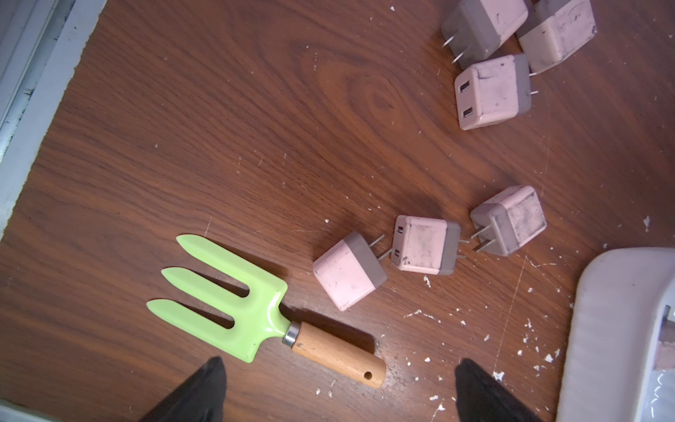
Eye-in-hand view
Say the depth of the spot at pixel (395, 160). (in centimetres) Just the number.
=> 20.1
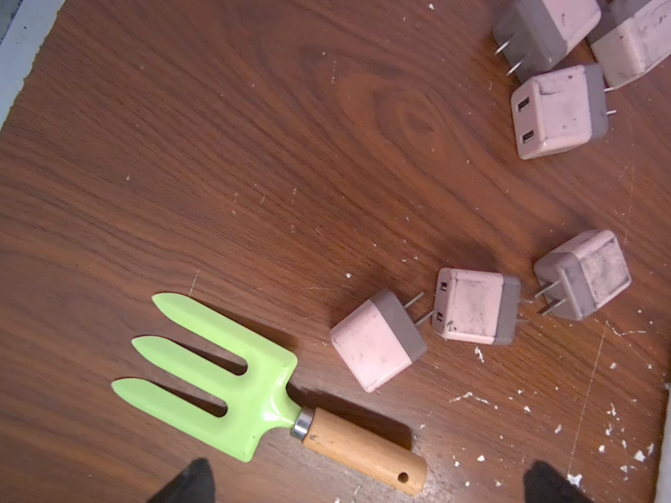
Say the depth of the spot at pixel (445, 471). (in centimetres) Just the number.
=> 21.2
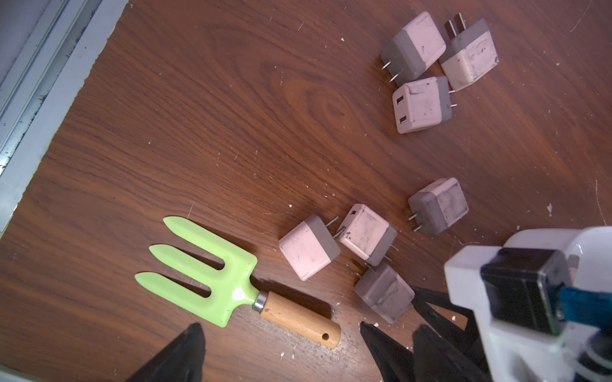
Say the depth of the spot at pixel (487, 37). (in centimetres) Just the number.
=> 21.3
